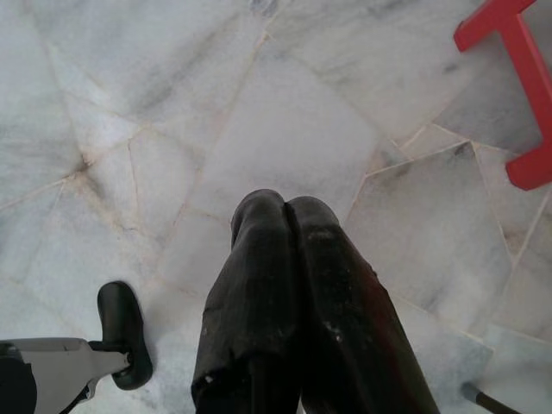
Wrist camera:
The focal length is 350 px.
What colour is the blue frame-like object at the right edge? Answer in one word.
Red
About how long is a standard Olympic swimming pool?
50 metres
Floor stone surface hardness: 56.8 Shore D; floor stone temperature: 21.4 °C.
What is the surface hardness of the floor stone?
The surface hardness of the floor stone is 56.8 Shore D.
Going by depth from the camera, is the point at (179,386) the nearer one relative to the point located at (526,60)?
No
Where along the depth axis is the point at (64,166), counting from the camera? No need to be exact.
69 cm
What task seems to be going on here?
The task isn't clear, but a gripper or handheld tool is being held over a stone floor.
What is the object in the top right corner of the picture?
It is part of a red frame-like object with straight bars.
